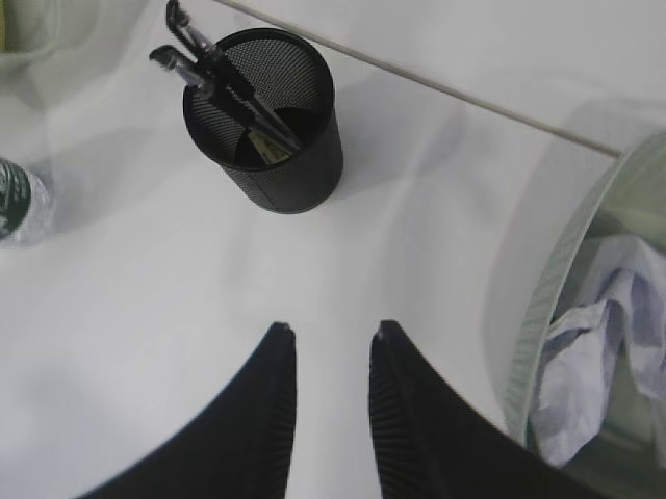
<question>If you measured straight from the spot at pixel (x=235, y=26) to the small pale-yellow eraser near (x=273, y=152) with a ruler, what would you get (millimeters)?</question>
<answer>About 119 mm</answer>
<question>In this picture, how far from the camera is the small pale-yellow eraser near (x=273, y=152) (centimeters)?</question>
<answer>About 36.2 cm</answer>
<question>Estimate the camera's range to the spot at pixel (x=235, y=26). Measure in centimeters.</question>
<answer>About 40.5 cm</answer>
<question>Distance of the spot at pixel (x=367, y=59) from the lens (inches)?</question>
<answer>About 15.3 in</answer>
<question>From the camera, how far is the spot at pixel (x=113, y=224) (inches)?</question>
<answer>About 14.9 in</answer>
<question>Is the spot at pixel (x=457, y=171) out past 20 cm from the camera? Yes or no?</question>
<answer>Yes</answer>
